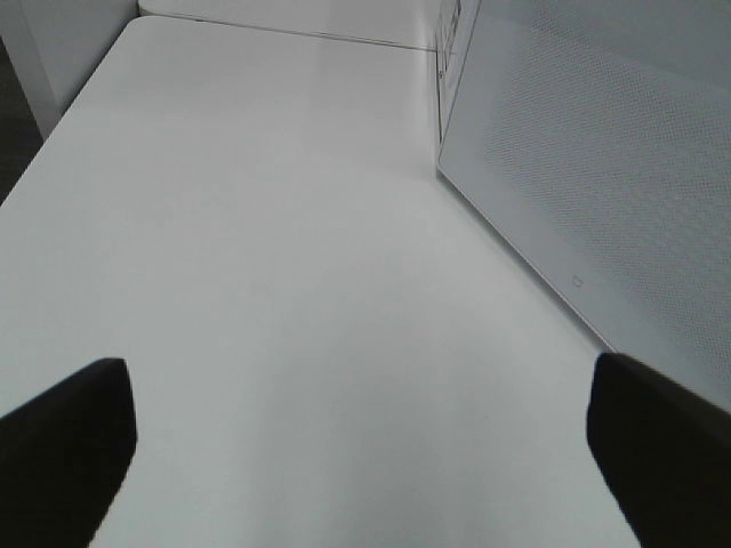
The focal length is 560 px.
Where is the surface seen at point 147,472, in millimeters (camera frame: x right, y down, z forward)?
(-119, 124, 315)

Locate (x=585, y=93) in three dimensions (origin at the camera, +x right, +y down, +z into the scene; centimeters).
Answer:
(13.4, -9.5, 34.4)

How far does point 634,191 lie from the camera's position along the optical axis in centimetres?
32.9

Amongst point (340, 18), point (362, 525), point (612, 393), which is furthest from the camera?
point (340, 18)

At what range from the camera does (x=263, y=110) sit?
22.32 inches

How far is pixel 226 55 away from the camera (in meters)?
0.630

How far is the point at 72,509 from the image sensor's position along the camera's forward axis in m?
0.097

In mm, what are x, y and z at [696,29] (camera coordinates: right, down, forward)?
(158, -105, 271)

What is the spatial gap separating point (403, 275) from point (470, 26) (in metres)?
0.198

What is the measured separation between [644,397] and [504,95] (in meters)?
0.345

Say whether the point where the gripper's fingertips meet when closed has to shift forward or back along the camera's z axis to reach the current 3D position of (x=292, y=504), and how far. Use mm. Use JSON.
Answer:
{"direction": "forward", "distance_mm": 191}

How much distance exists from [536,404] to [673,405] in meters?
0.291

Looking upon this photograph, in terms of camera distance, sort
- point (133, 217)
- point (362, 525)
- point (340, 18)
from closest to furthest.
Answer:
point (362, 525) → point (133, 217) → point (340, 18)

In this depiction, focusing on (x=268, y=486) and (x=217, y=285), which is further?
(x=217, y=285)

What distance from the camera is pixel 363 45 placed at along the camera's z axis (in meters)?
0.676

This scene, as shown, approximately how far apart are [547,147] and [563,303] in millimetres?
122

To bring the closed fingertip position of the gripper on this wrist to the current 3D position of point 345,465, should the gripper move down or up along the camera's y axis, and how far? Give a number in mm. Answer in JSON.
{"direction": "down", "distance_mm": 94}

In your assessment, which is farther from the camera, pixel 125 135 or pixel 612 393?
pixel 125 135

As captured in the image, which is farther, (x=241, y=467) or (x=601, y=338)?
(x=601, y=338)

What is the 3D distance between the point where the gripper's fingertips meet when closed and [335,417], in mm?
239

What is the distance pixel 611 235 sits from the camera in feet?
1.158

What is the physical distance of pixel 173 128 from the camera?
0.531 metres

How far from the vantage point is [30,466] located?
0.085m

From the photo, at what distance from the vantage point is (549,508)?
32.5 centimetres

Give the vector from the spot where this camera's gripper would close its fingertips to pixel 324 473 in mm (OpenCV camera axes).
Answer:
(-22, 97, 204)

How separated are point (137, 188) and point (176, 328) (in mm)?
150

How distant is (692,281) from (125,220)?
39.1cm
